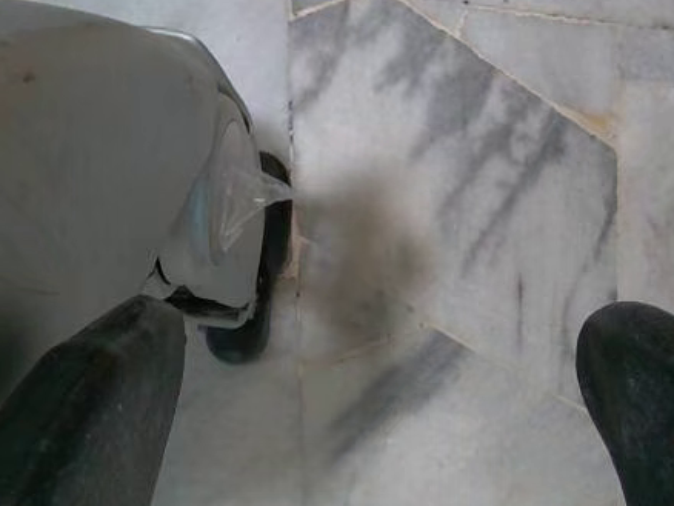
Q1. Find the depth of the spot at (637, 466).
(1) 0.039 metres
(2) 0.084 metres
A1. 2

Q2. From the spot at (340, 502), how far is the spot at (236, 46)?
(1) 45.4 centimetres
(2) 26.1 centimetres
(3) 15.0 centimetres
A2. 1

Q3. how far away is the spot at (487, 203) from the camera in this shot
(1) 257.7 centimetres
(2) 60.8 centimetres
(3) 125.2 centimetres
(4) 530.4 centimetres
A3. 2

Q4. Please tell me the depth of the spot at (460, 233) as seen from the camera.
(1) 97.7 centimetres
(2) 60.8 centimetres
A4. 2

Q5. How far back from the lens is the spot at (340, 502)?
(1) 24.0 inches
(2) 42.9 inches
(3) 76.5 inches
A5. 1

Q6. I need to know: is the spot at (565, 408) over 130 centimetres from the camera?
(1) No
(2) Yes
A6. 1

